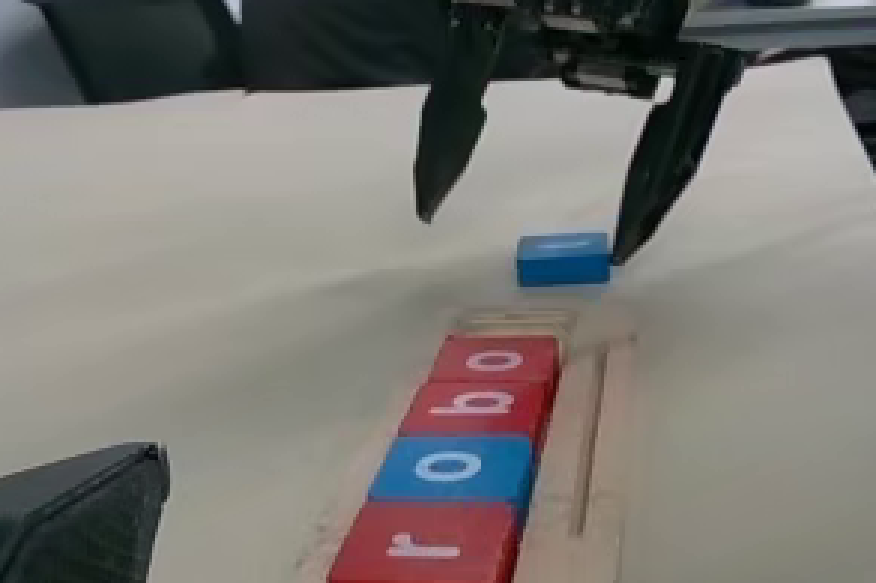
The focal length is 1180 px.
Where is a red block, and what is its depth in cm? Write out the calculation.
Location: (411, 554)
Edges: (339, 556), (515, 556)
Size in the image = 515 - 339 = 176 px
True size ≈ 3.3 cm
Distance = focal length · true size / size in the image = 1180 · 3.3 / 176 = 22.1 cm
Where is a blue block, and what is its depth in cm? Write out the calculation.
Location: (551, 261)
Edges: (518, 260), (608, 260)
Size in the image = 608 - 518 = 90 px
True size ≈ 2.9 cm
Distance = focal length · true size / size in the image = 1180 · 2.9 / 90 = 38.0 cm
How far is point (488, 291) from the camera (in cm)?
38.6
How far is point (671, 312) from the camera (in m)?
0.359
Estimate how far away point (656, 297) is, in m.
0.371
